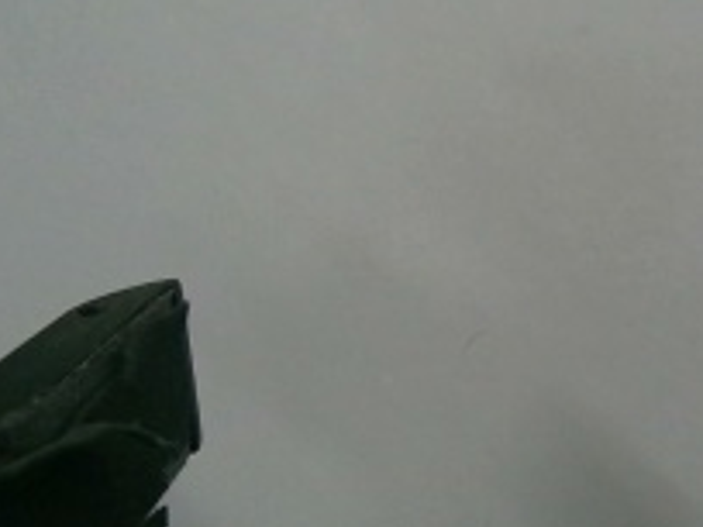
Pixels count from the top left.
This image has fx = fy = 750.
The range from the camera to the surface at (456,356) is 16.2 cm.
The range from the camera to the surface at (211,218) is 19.2 cm.
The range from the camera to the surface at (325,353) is 16.9 cm.
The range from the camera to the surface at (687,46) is 18.8 cm.
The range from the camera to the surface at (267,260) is 18.3 cm.
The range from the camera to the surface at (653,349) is 15.3 cm.
